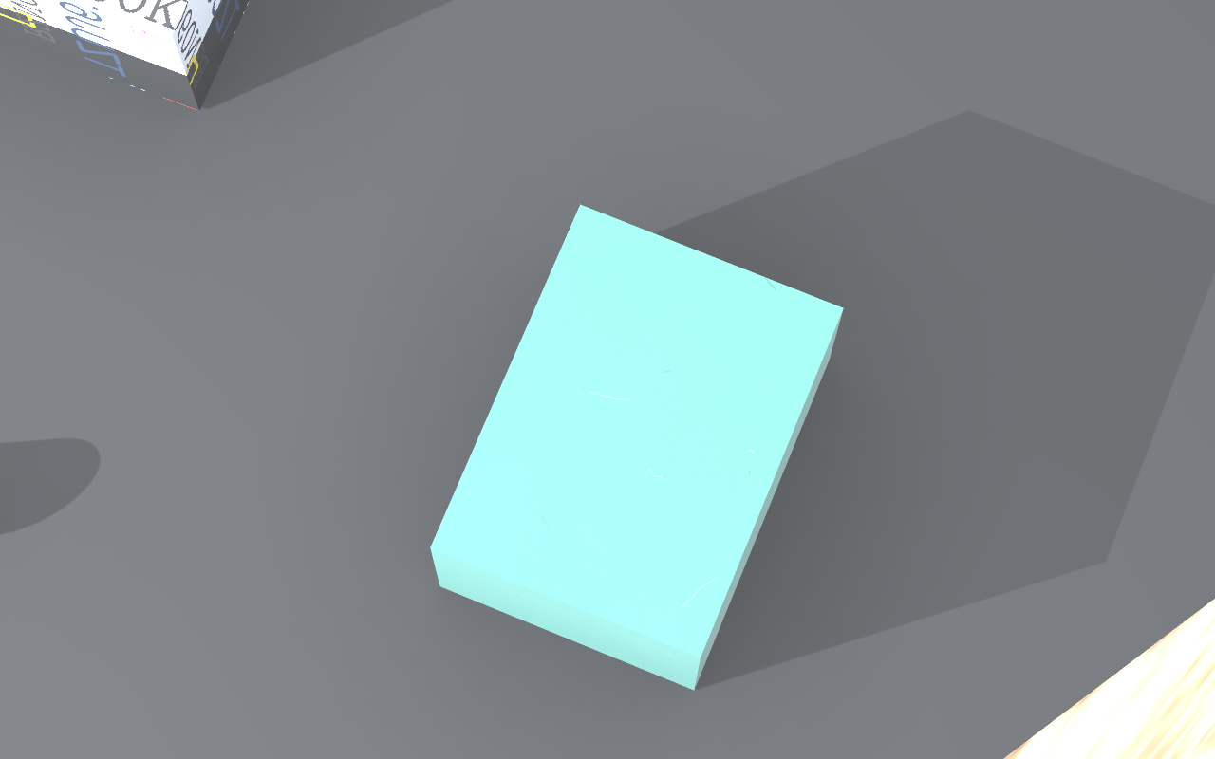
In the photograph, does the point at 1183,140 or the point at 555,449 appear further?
the point at 1183,140

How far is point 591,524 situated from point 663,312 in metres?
0.039

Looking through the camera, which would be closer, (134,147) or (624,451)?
(624,451)

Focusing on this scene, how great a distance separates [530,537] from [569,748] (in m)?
0.045

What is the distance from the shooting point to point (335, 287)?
21.77 inches

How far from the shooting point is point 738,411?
51.3 cm

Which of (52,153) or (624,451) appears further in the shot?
(52,153)

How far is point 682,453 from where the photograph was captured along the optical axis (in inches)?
20.12

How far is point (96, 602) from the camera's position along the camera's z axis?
0.538 meters

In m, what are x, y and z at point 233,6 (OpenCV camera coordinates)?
(-0.068, -0.068, 0.557)

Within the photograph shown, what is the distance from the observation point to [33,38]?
557mm

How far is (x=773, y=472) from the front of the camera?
1.674 feet

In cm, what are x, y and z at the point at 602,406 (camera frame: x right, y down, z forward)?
(-0.1, 0.5, 51.3)

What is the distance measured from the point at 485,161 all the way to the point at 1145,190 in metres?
0.121

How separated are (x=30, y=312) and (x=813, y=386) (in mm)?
143

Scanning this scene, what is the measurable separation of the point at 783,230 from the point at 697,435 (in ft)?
0.196

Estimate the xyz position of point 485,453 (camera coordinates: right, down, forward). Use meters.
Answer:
(-0.020, 0.012, 0.511)

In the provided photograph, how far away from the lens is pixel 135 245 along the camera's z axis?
55.5 centimetres

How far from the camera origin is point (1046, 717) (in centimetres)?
53.3

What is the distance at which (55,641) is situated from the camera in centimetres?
53.6

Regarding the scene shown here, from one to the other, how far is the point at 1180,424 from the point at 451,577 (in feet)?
0.439
